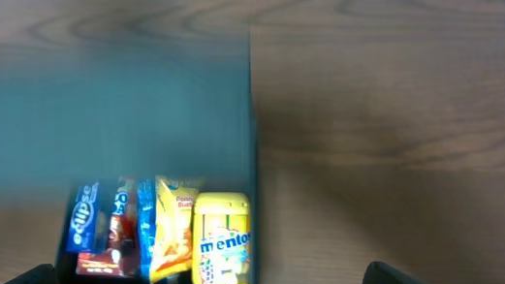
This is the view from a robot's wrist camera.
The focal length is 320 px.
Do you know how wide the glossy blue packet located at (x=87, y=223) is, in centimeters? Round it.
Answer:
3cm
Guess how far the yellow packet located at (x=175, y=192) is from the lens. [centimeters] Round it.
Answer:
32cm
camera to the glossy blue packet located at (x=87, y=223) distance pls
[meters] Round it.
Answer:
0.33m
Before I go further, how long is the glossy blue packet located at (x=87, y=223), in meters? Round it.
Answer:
0.07m
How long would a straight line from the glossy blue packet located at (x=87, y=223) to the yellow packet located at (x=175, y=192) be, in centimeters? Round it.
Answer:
10cm
